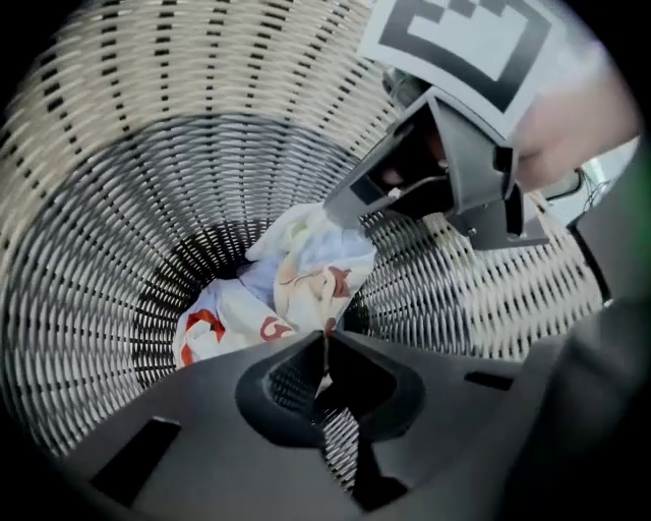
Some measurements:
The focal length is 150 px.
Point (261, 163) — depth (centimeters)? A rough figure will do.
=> 14 centimeters
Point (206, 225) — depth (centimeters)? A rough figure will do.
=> 17 centimeters
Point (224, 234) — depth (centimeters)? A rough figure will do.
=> 20 centimeters
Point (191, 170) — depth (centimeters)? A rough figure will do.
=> 11 centimeters
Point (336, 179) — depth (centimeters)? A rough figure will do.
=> 18 centimeters
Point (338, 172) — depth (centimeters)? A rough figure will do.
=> 17 centimeters
